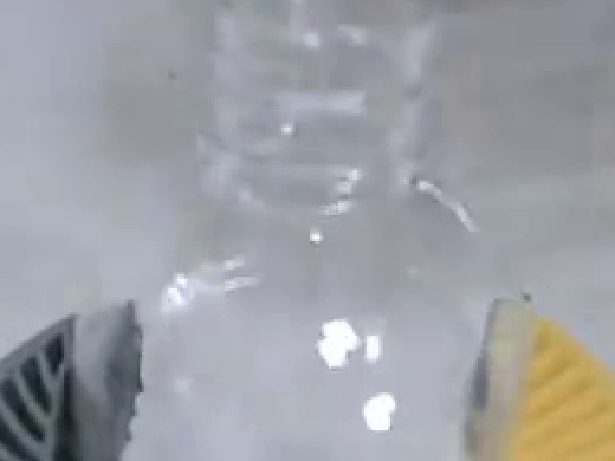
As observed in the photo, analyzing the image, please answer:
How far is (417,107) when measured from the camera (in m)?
0.168

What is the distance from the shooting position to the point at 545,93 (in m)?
0.171

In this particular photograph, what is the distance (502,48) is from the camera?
17.0 cm

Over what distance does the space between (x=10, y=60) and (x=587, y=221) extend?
9.8 cm

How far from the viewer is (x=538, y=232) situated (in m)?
0.175

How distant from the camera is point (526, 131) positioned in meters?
0.172

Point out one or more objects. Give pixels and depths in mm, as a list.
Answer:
- uncapped bottle (313, 131): 161 mm

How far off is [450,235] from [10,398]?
84 mm

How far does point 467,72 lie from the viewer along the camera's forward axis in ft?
0.560

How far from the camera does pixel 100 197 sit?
0.177 meters

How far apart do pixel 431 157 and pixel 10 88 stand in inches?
2.77

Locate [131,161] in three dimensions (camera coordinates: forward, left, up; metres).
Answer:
(0.176, 0.029, 0.011)

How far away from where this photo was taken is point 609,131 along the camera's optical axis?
0.171m

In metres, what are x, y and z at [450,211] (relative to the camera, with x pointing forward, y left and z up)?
(0.174, -0.023, 0.003)

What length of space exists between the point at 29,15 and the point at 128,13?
0.017 metres
